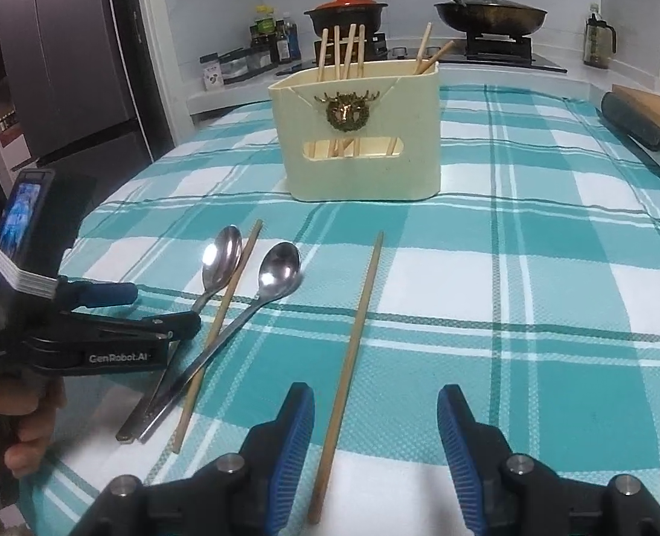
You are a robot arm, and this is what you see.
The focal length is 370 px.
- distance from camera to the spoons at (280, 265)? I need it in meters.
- ~0.271 meters.
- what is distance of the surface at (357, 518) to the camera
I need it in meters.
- ~0.137 meters.
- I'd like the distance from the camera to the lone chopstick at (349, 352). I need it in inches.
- ~8.5 inches.
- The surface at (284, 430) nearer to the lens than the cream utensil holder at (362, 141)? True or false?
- True.
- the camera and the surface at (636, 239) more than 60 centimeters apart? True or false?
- False.
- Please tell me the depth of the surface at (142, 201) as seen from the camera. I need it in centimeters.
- ~50.0 centimeters.
